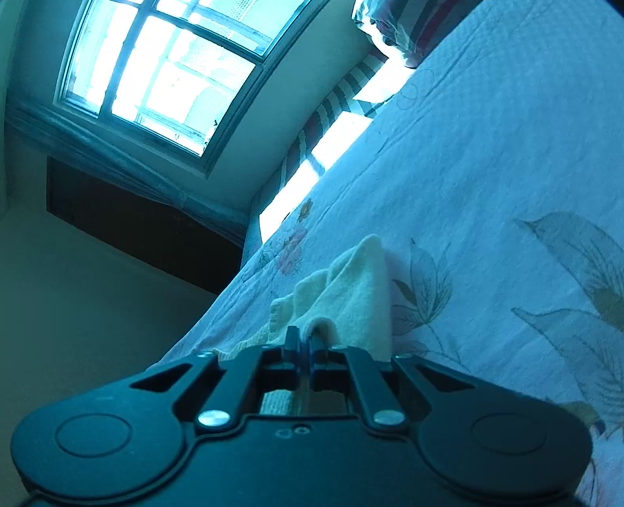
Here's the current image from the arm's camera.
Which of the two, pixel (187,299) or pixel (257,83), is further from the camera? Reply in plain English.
Pixel (187,299), I'd say.
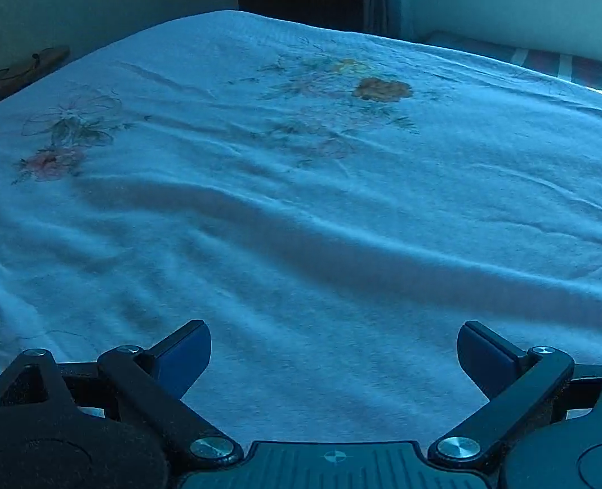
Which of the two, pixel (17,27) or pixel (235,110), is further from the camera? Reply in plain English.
Pixel (17,27), I'd say.
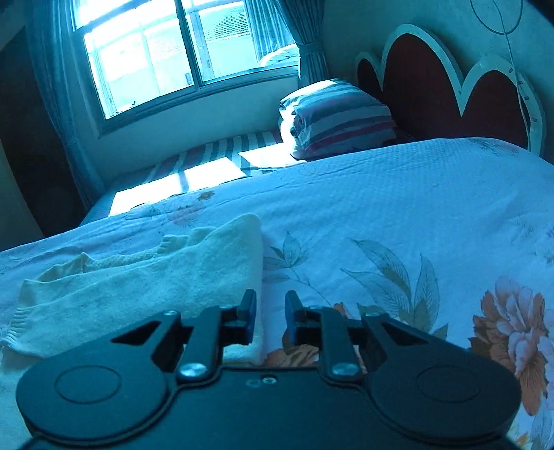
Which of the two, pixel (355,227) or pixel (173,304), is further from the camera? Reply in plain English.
Pixel (355,227), I'd say.
